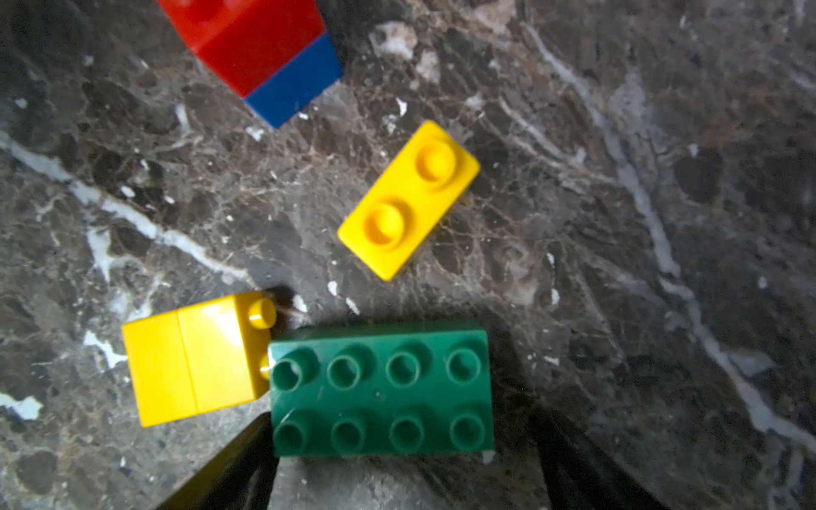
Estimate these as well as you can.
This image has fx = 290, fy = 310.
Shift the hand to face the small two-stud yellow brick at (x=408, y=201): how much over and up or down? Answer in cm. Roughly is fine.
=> Go 0 cm to the right and 7 cm up.
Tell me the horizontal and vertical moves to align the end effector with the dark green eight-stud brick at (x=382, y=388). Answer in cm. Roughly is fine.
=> Slide 1 cm to the left and 2 cm up.
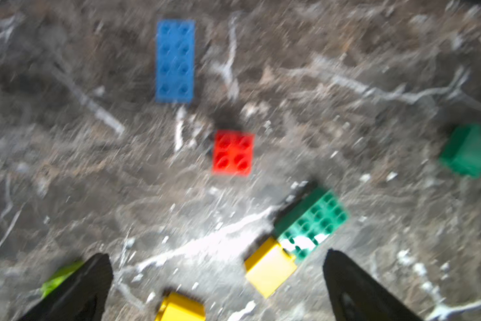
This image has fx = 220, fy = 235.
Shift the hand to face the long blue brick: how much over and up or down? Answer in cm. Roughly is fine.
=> Go 3 cm to the left and 6 cm up.
